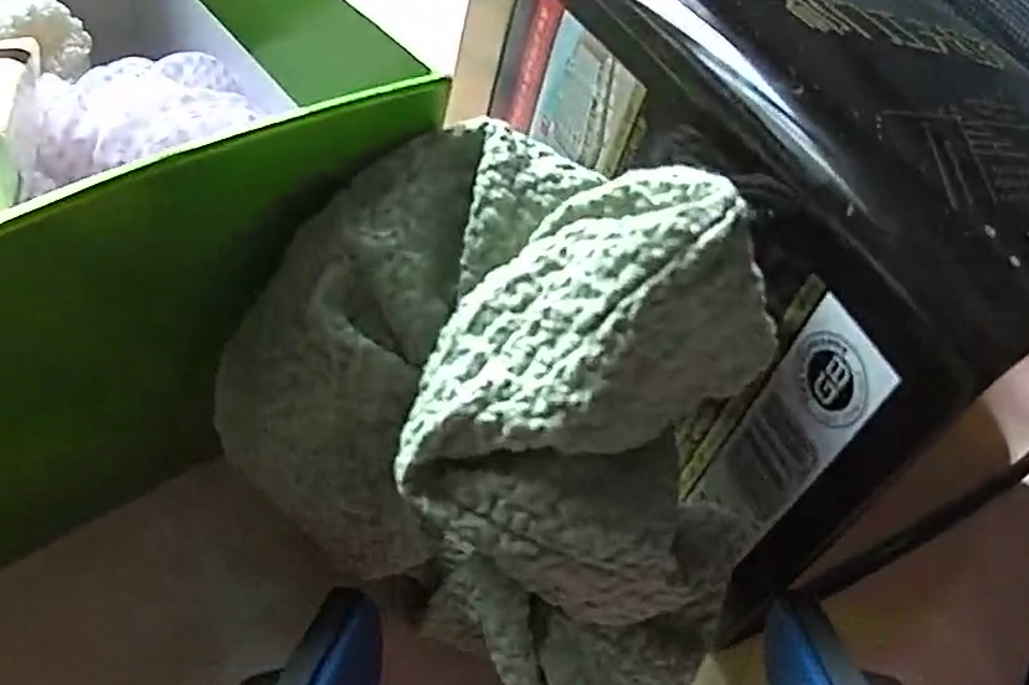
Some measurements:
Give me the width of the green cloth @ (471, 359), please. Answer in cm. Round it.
Close to 8 cm.
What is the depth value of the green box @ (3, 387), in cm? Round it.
The green box @ (3, 387) sits about 9 cm away.
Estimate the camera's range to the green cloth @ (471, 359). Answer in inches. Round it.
Around 4 in.
